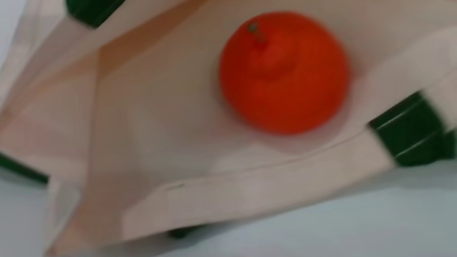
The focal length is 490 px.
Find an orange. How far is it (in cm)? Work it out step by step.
Pixel: (284, 70)
Endpoints: (239, 28), (329, 118)
Span in the image = sqrt((329 - 239)^2 + (118 - 28)^2) = 127 px
Physical span ≈ 8.3 cm
Distance from the camera = focal length * physical span / span in the image = 490 * 8.3 / 127 = 32.0 cm
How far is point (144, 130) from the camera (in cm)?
34.7
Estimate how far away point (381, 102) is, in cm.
33.6
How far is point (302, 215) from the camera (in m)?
0.303
